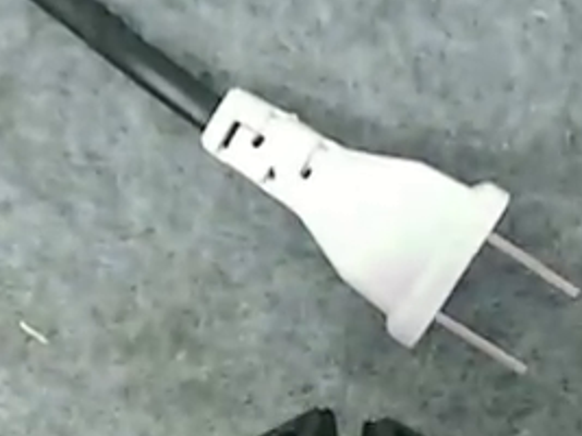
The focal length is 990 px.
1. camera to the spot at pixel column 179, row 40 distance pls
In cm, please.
14 cm
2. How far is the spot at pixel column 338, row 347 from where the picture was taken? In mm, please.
140 mm
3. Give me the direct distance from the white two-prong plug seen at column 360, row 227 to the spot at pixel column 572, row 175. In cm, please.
3 cm
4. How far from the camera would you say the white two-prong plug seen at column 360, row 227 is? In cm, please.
13 cm
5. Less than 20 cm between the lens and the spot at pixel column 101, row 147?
Yes
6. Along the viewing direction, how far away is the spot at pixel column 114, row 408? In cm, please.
14 cm
